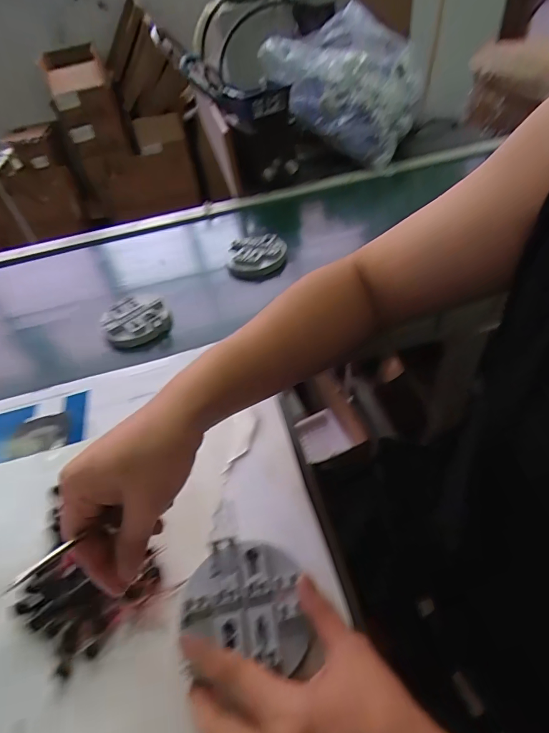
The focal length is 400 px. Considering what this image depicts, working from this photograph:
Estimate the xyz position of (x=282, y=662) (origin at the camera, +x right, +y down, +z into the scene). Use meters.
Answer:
(0.005, 0.206, 0.280)

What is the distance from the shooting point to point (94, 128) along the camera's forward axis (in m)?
2.110

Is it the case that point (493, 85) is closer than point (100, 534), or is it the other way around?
point (100, 534)

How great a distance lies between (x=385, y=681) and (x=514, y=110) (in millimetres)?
1342

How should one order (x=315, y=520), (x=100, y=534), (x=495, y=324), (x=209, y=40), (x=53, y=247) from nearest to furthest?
(x=100, y=534), (x=315, y=520), (x=495, y=324), (x=53, y=247), (x=209, y=40)

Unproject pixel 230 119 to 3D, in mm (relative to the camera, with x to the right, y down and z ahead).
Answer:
(-100, -561, 913)

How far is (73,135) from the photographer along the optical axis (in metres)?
2.144

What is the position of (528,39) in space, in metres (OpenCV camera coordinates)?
(0.848, -1.094, 1.342)

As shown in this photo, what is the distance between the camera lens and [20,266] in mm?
802

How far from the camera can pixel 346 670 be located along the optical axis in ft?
0.795

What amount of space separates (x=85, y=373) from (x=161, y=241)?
0.504 m

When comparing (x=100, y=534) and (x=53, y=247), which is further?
(x=53, y=247)

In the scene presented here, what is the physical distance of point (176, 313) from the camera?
1020 mm

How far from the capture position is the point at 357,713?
8.82 inches

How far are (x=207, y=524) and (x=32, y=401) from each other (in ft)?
0.985

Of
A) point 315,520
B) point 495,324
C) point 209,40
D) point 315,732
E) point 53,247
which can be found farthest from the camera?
point 209,40

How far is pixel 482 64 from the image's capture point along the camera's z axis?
1.135 metres

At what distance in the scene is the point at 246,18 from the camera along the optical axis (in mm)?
1023

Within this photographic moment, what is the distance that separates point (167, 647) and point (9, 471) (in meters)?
0.263

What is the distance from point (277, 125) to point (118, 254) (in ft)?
1.370

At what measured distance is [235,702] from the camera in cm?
23.6

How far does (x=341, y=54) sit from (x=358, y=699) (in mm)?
1080

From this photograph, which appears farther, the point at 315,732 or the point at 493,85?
the point at 493,85
